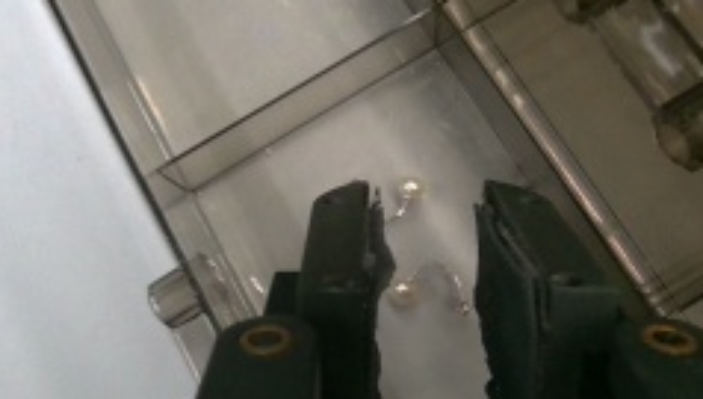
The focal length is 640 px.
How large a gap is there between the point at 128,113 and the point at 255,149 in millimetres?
32

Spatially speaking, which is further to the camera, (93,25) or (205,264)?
(93,25)

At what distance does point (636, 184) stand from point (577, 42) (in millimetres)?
34

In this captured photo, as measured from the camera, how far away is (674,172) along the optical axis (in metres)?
0.134

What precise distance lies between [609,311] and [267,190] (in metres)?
0.089

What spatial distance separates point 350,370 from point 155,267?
8.3cm

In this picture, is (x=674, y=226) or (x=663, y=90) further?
(x=674, y=226)

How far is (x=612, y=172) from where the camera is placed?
135mm

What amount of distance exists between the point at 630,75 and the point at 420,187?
58 mm

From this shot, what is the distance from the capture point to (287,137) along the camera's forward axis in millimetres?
144

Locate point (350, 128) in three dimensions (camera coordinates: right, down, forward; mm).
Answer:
(0, -16, 143)

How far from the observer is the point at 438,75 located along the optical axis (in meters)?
0.144

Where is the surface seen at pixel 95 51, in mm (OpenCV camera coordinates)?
(-60, -35, 153)

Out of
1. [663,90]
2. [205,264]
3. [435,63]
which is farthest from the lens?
[435,63]

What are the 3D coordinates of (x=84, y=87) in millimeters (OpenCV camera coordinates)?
(-63, -26, 153)

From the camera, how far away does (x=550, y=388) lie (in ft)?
0.223

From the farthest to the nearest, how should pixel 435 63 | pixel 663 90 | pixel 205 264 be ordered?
pixel 435 63 → pixel 205 264 → pixel 663 90

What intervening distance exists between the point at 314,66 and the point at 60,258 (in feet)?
0.232

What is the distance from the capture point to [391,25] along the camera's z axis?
0.149 m

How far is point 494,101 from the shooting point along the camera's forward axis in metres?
0.141

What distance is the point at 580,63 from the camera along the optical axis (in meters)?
0.141

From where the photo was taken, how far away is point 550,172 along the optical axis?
0.446 ft
